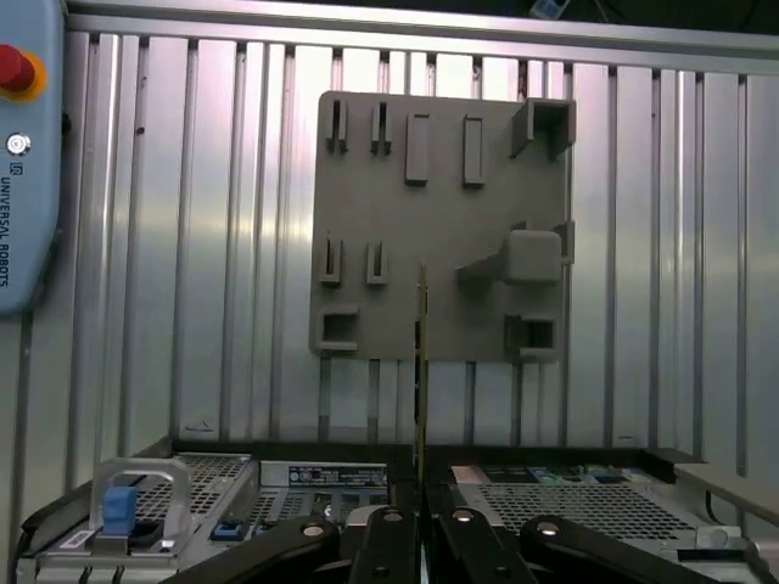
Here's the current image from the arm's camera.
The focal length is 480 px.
> Please work out how wide the grey holder plate @ (450,185) is.
Roughly 20.0 cm
